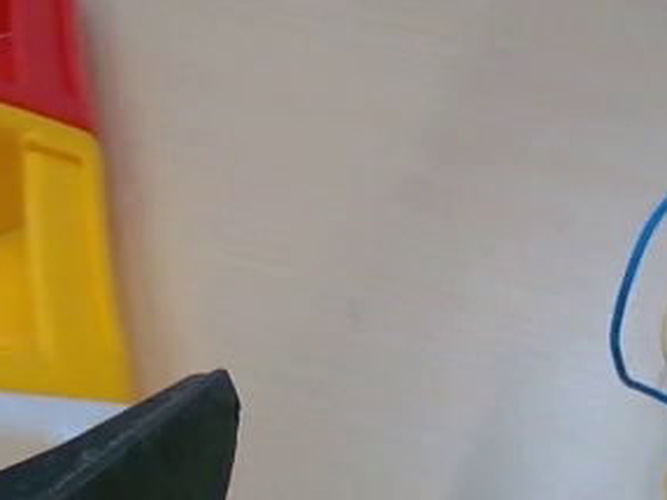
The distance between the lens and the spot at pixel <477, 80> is 39 cm.
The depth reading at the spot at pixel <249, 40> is 44 cm.
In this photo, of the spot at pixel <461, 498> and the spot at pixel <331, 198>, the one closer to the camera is the spot at pixel <461, 498>.
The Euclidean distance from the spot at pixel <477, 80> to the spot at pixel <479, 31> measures 3 cm.
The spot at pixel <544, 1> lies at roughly 41 cm from the camera.
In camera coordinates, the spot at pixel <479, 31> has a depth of 41 cm.
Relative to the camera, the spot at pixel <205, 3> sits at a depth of 46 cm.
